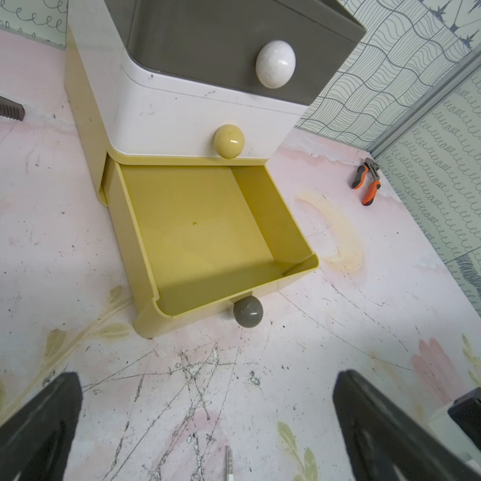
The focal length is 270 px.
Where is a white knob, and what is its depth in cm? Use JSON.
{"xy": [275, 62], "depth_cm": 19.2}
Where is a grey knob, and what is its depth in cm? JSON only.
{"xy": [249, 309], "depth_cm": 25.1}
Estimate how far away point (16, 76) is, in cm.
32.2
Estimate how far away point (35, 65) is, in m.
0.346
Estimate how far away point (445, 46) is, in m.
0.579
